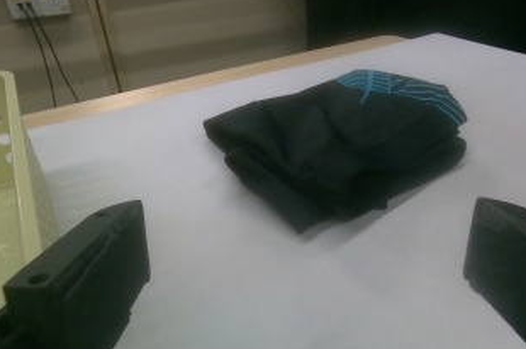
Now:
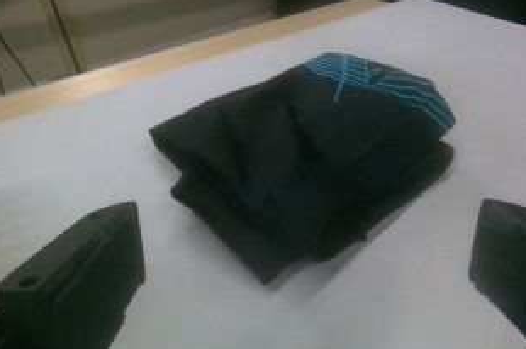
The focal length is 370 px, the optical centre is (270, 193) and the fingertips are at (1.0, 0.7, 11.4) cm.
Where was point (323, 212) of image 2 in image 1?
[351, 173]
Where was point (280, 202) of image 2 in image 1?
[316, 166]
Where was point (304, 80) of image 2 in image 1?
[335, 90]
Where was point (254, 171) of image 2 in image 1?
[293, 147]
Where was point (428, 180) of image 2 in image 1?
[443, 166]
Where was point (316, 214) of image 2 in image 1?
[345, 174]
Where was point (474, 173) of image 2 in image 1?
[486, 165]
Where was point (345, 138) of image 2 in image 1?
[370, 129]
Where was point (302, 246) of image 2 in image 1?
[333, 200]
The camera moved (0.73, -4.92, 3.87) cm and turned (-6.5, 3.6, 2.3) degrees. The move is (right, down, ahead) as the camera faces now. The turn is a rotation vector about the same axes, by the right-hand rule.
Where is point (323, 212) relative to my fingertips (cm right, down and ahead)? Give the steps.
Same point in image 1: (351, 173)
Lens distortion: small
Without the rotation = (351, 173) rotated by (6.5, -3.6, -2.3) degrees = (326, 128)
Disparity in y = 128 − 212 = -84 px
Pixels from centre = 128 − 193 = -65 px
Depth = (focal length × move down − pixels from centre × move ahead) / disparity = (370 × (-4.92) − (-65) × 3.87) / (-84) = (-1820.4 − (-251.55)) / (-84) = -1568.85 / (-84) = 18.7 cm
Right of the camera = (x − centre x) × depth / focal length = (323 − 270) × 18.7 / 370 = 2.7 cm
Down from the camera = (y − centre y) × depth / focal length = (212 − 193) × 18.7 / 370 = 1.0 cm
From the fingertips = (right, down, depth) − fingertips = (2.7, 1.0, 18.7) − (1.0, 0.7, 11.4) = (1.7, 0.3, 7.3) cm
Between the fingers? no
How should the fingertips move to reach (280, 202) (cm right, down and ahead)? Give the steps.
Same point in image 1: (316, 166)
Lens distortion: small
Without the rotation = (316, 166) rotated by (6.5, -3.6, -2.3) degrees = (291, 122)
Disparity in y = 122 − 202 = -80 px
Pixels from centre = 122 − 193 = -71 px
Depth = (focal length × move down − pixels from centre × move ahead) / disparity = (370 × (-4.92) − (-71) × 3.87) / (-80) = (-1820.4 − (-274.77)) / (-80) = -1545.63 / (-80) = 19.3 cm
Right of the camera = (x − centre x) × depth / focal length = (280 − 270) × 19.3 / 370 = 0.5 cm
Down from the camera = (y − centre y) × depth / focal length = (202 − 193) × 19.3 / 370 = 0.5 cm
From the fingertips = (right, down, depth) − fingertips = (0.5, 0.5, 19.3) − (1.0, 0.7, 11.4) = (-0.5, -0.2, 7.9) cm
Between the fingers? no
